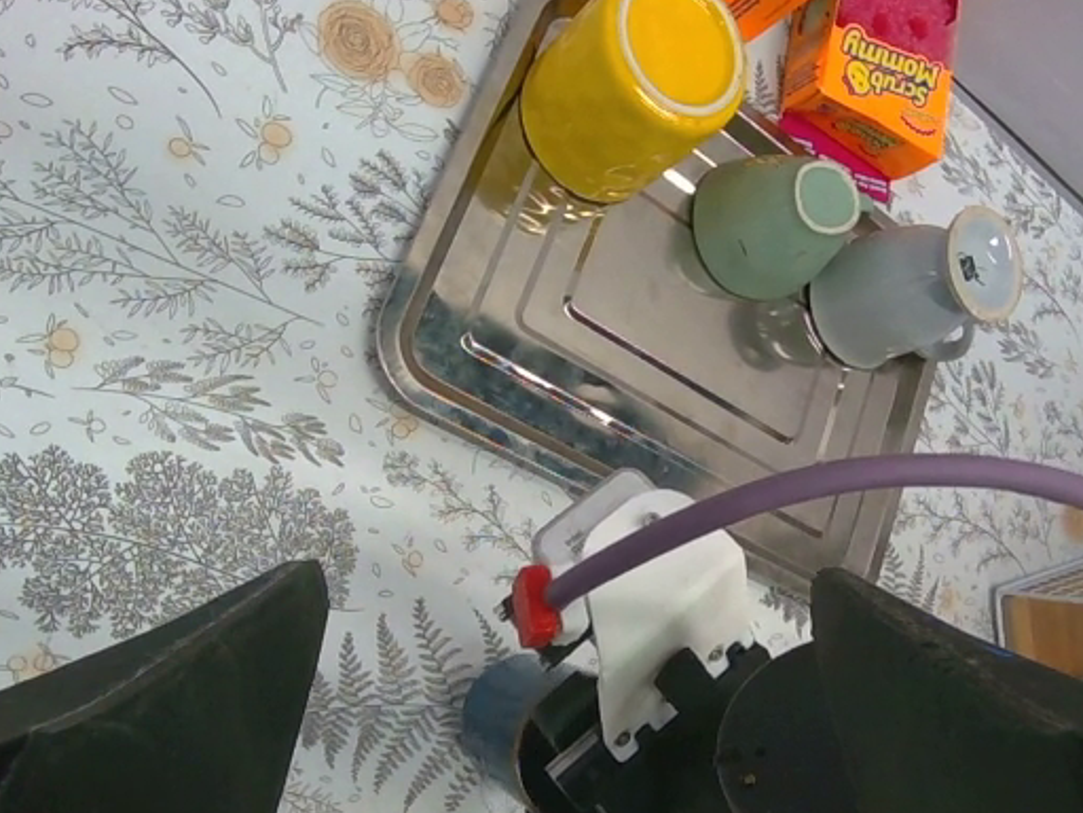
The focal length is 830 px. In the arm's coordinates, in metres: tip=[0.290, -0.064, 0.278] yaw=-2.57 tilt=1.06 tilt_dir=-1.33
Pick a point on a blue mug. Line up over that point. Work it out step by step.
Blue mug: at (502, 725)
Spot straight below the gripper: (284, 567)
Error right in the image ≈ 0.079 m
Error up in the image ≈ -0.065 m
Image right, in the arm's axes = (cos(yaw), sin(yaw)) = (cos(-2.57), sin(-2.57)) = (-0.841, -0.541)
Image up, in the arm's axes = (-sin(yaw), cos(yaw)) = (0.541, -0.841)
Move = error right · image right + error up · image up = 0.079 · (-0.841, -0.541) + (-0.065) · (0.541, -0.841) = (-0.102, 0.012) m
New position = tip + move = (0.290, -0.064) + (-0.102, 0.012) = (0.188, -0.052) m
Length of the move = √((-0.102)² + 0.012²) = 0.103 m
Lined up before moving (within 0.02 m)? 0.103 ≥ 0.02, so no
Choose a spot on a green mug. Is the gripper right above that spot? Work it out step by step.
Green mug: at (771, 223)
Spot straight below the gripper: (284, 567)
Error right in the image ≈ 0.236 m
Error up in the image ≈ 0.187 m
Image right, in the arm's axes = (cos(yaw), sin(yaw)) = (cos(-2.57), sin(-2.57)) = (-0.841, -0.541)
Image up, in the arm's axes = (-sin(yaw), cos(yaw)) = (0.541, -0.841)
Move = error right · image right + error up · image up = 0.236 · (-0.841, -0.541) + 0.187 · (0.541, -0.841) = (-0.097, -0.285) m
New position = tip + move = (0.290, -0.064) + (-0.097, -0.285) = (0.193, -0.349) m
Length of the move = √((-0.097)² + (-0.285)²) = 0.301 m
Lined up (within 0.02 m)? 0.301 ≥ 0.02, so no
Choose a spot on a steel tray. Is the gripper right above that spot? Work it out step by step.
Steel tray: at (612, 350)
Spot straight below the gripper: (284, 567)
Error right in the image ≈ 0.168 m
Error up in the image ≈ 0.119 m
Image right, in the arm's axes = (cos(yaw), sin(yaw)) = (cos(-2.57), sin(-2.57)) = (-0.841, -0.541)
Image up, in the arm's axes = (-sin(yaw), cos(yaw)) = (0.541, -0.841)
Move = error right · image right + error up · image up = 0.168 · (-0.841, -0.541) + 0.119 · (0.541, -0.841) = (-0.077, -0.191) m
New position = tip + move = (0.290, -0.064) + (-0.077, -0.191) = (0.213, -0.255) m
Length of the move = √((-0.077)² + (-0.191)²) = 0.206 m
Lined up (within 0.02 m)? 0.206 ≥ 0.02, so no
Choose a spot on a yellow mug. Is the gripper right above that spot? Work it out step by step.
Yellow mug: at (633, 79)
Spot straight below the gripper: (284, 567)
Error right in the image ≈ 0.123 m
Error up in the image ≈ 0.218 m
Image right, in the arm's axes = (cos(yaw), sin(yaw)) = (cos(-2.57), sin(-2.57)) = (-0.841, -0.541)
Image up, in the arm's axes = (-sin(yaw), cos(yaw)) = (0.541, -0.841)
Move = error right · image right + error up · image up = 0.123 · (-0.841, -0.541) + 0.218 · (0.541, -0.841) = (0.014, -0.250) m
New position = tip + move = (0.290, -0.064) + (0.014, -0.250) = (0.304, -0.314) m
Length of the move = √(0.014² + (-0.250)²) = 0.250 m
Lined up (within 0.02 m)? 0.250 ≥ 0.02, so no
